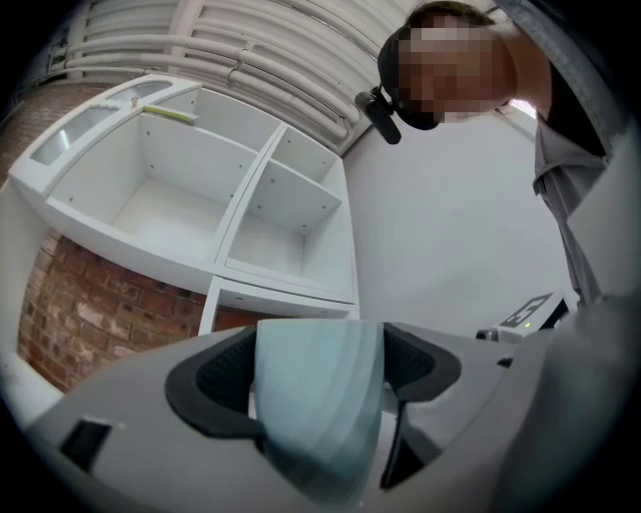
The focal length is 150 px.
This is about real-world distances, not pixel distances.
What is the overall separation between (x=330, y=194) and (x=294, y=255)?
0.26m

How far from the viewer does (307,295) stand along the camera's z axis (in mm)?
248

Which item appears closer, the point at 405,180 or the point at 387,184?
the point at 405,180

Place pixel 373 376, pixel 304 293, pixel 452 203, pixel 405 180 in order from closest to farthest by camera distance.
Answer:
pixel 373 376
pixel 304 293
pixel 452 203
pixel 405 180

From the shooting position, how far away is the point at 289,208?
0.48m

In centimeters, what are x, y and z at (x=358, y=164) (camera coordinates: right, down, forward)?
(31.8, -77.6, 115.0)

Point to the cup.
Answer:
(315, 401)

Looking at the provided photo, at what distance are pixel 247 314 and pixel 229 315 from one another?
0.06 meters

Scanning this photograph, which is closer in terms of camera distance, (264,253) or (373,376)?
(373,376)

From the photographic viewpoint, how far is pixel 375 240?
29.99 inches

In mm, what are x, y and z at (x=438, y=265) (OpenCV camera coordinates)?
(421, 33, 461)

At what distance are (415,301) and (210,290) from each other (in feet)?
1.98

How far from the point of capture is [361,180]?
40.88 inches

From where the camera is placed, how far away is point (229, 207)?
232 mm

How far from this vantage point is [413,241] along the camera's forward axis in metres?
0.57

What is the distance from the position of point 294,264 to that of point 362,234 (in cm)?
48.2

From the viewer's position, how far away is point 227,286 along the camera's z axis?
0.606ft

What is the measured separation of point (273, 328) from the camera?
0.268 feet
